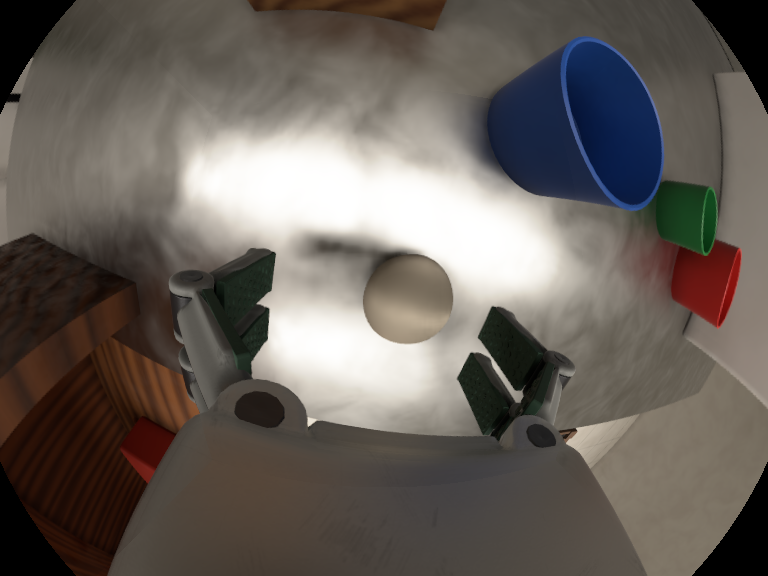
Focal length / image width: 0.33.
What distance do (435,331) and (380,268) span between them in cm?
5.1

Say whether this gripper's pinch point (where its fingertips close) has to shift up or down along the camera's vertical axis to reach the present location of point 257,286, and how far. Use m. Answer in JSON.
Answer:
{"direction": "up", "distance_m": 0.019}

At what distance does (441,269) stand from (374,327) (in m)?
0.054

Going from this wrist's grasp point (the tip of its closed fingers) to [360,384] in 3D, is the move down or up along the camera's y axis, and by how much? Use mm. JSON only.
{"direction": "down", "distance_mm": 65}

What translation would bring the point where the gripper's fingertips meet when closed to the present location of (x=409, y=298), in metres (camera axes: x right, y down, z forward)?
(0.017, -0.013, 0.011)

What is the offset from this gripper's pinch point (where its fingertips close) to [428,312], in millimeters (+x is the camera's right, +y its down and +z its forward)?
(29, -5, 13)

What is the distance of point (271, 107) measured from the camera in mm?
129

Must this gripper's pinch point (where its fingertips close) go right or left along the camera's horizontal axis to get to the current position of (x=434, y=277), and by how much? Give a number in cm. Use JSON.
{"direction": "right", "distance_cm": 3.3}

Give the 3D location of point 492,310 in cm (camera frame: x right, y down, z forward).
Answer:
(5.7, 1.2, 12.5)

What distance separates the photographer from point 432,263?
15.0 centimetres

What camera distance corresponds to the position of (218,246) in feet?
0.529

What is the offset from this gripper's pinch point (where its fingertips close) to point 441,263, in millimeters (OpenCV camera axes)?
(44, -36, 47)

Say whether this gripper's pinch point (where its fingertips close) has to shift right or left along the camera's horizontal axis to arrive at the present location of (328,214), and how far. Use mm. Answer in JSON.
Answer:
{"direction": "left", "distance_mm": 33}

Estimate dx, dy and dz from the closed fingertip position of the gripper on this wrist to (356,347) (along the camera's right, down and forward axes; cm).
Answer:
(-1.8, 2.8, 6.8)

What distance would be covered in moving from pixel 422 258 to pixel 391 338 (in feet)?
0.169

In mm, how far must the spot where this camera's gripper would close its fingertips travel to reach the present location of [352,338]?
71

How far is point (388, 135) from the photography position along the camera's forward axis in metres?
0.142

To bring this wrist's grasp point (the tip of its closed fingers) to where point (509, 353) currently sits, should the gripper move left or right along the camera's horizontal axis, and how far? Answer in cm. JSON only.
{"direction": "right", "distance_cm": 6.0}

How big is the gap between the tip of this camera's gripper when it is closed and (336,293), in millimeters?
61

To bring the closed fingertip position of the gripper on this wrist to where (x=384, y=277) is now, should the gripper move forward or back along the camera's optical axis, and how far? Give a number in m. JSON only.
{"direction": "forward", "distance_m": 0.018}
